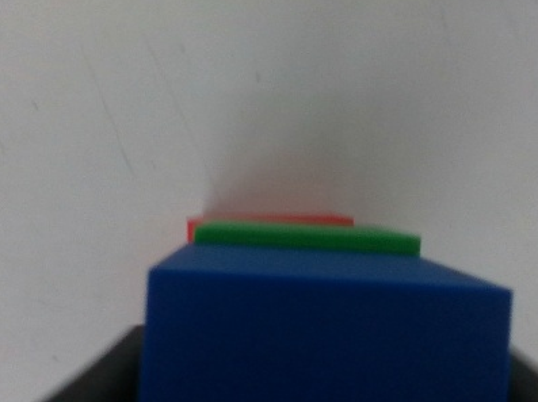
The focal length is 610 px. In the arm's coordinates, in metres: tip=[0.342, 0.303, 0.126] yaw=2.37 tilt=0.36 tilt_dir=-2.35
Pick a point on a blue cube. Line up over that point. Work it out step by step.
Blue cube: at (324, 351)
Spot straight below the gripper: (302, 377)
Error right in the image: about 0.002 m
Error up in the image: about 0.009 m
Image right, in the arm's axes = (cos(yaw), sin(yaw)) = (cos(2.37), sin(2.37)) = (-0.717, 0.697)
Image up, in the arm's axes = (-sin(yaw), cos(yaw)) = (-0.697, -0.717)
Move = error right * image right + error up * image up = 0.002 * (-0.717, 0.697) + 0.009 * (-0.697, -0.717) = (-0.008, -0.005) m
Goal = tip + move = (0.342, 0.303) + (-0.008, -0.005) = (0.334, 0.298) m
Length of the move = sqrt((-0.008)^2 + (-0.005)^2) = 0.009 m
Lined up already (within 0.02 m)? 0.009 < 0.02, so yes
